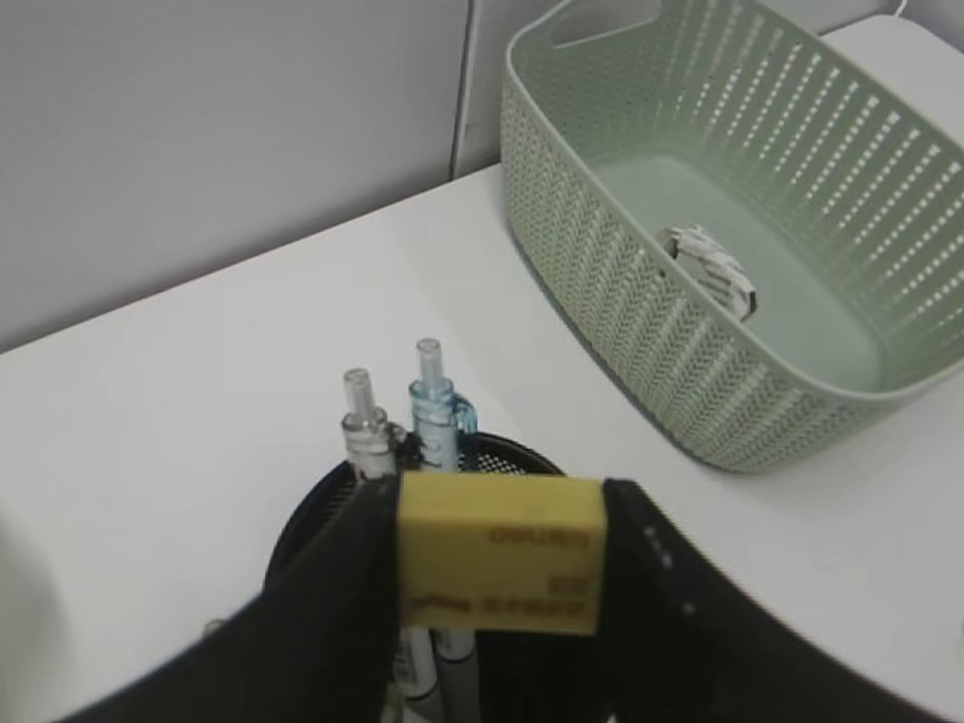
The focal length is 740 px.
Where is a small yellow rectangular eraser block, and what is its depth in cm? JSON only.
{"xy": [500, 550], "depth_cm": 10.5}
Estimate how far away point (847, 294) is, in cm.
36.0
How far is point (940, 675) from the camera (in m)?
0.27
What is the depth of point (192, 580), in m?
0.25
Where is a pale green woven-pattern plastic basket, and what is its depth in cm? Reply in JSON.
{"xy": [714, 101], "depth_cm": 37.8}
